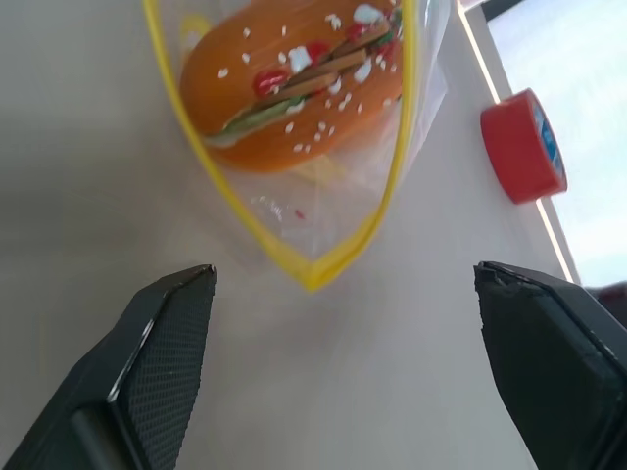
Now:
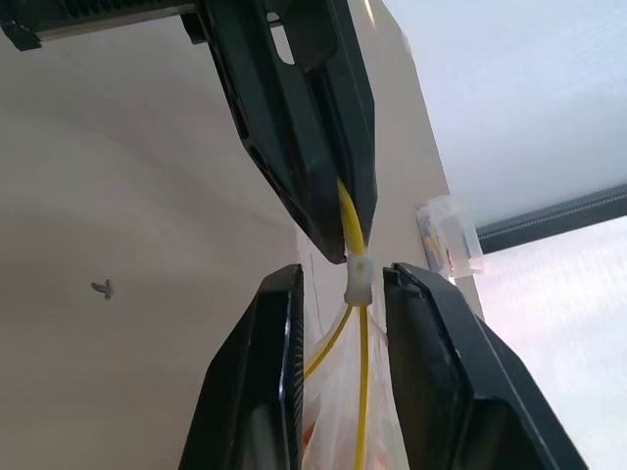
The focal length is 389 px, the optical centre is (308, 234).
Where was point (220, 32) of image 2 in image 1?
moved
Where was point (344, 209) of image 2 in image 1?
moved
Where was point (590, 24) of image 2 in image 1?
out of view
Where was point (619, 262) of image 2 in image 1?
out of view
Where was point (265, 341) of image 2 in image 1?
on the gripper
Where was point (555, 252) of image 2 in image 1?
out of view
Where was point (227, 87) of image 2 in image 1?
moved
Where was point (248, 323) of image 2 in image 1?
on the gripper
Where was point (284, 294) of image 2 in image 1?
on the gripper
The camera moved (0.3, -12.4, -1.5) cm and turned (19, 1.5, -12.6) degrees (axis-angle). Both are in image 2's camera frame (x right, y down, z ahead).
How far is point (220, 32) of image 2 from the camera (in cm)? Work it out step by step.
In image 1: it moved, so can't triangulate
Depth ≈ 8.3 cm
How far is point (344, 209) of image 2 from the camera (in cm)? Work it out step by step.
In image 1: it moved, so can't triangulate
Depth ≈ 9.5 cm
